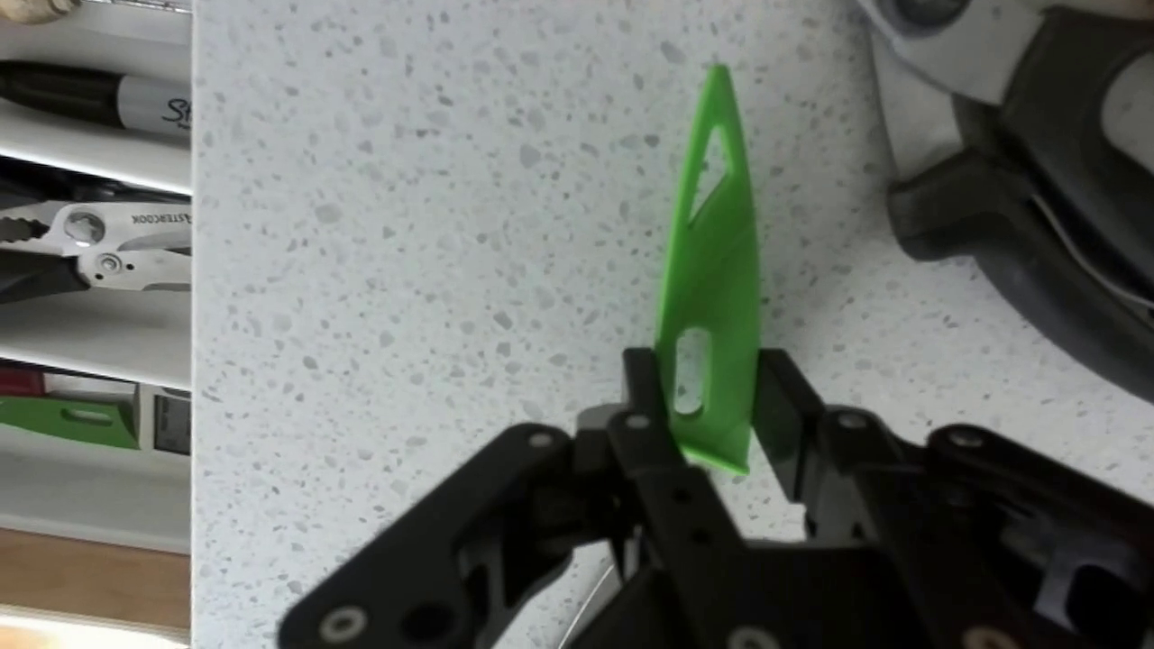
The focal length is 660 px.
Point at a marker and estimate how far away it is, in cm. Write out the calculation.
Pixel: (130, 102)
Edge pixels: (90, 122), (99, 70)
Size in the image = √((99 − 90)² + (122 − 70)²) = 53 px
Actual size ≈ 2.2 cm
Depth = focal length × actual size / size in the image = 660 × 2.2 / 53 = 27.4 cm
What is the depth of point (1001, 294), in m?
0.169
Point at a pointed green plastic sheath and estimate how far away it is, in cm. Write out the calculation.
Pixel: (710, 264)
Edge pixels: (666, 264), (757, 272)
Size in the image = √((757 − 666)² + (272 − 264)²) = 91 px
Actual size ≈ 2.2 cm
Depth = focal length × actual size / size in the image = 660 × 2.2 / 91 = 16.0 cm
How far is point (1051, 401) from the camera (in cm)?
18.9
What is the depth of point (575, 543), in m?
0.122
